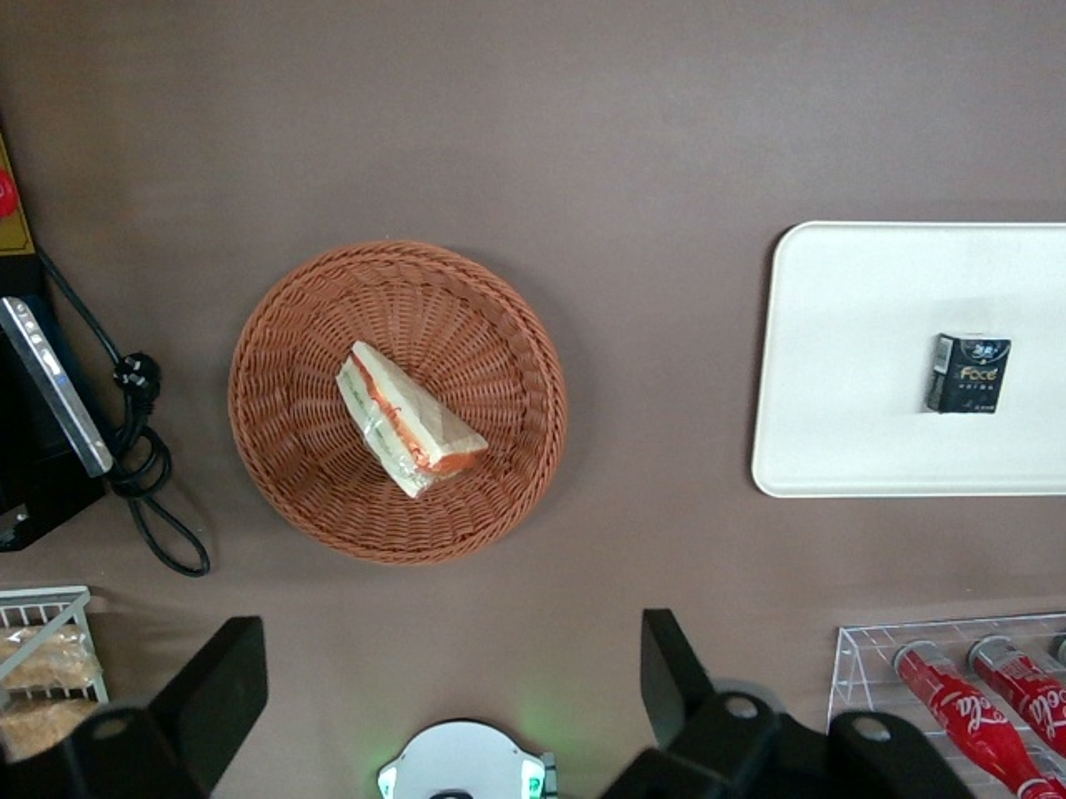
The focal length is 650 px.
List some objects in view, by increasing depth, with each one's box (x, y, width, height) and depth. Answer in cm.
packaged bread: [336, 341, 152, 157], 50.3 cm
brown wicker basket: [230, 241, 336, 323], 57.7 cm
small black box: [926, 333, 85, 80], 59.3 cm
white tray: [753, 221, 313, 275], 59.8 cm
red Coca-Cola bottle: [894, 641, 170, 158], 60.9 cm
red Coca-Cola bottle: [969, 636, 97, 120], 62.8 cm
packaged bread: [0, 624, 102, 67], 64.4 cm
packaged bread: [0, 699, 98, 62], 65.2 cm
white wire basket: [0, 586, 108, 116], 65.3 cm
white wire basket: [828, 613, 238, 186], 71.3 cm

